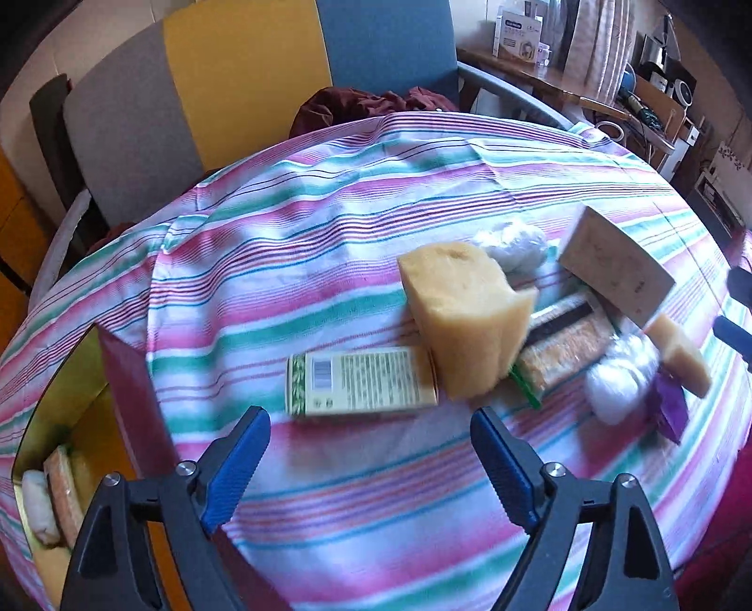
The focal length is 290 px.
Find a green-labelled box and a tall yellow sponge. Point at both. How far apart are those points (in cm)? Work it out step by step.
Green-labelled box: at (360, 384), depth ≈ 13.1 cm
Tall yellow sponge: at (463, 315), depth ≈ 11.9 cm
Gap in the image plane ≈ 5.4 cm
Depth gap = 13.1 − 11.9 = 1.2 cm
Total distance = √(gap in the image plane² + depth gap²) = √(5.4² + 1.2²) = 5.5 cm
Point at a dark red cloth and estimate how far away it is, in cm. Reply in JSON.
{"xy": [367, 106], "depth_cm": 37.4}
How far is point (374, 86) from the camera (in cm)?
55.5
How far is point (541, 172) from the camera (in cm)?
25.9
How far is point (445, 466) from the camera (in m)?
0.140
